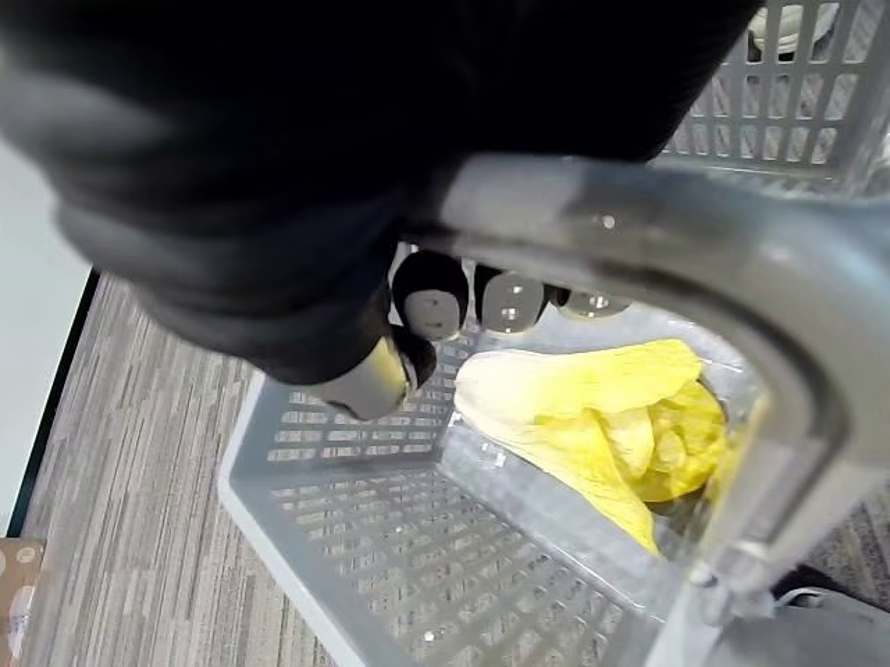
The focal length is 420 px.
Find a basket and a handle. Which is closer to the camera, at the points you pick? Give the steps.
Basket: at (422, 548), depth ≈ 27.5 cm
Handle: at (786, 277), depth ≈ 4.2 cm
Compare the depths: 4.2 < 27.5
Answer: handle
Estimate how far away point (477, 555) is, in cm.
28.3
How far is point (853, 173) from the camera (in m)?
0.196
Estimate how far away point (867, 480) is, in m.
0.054
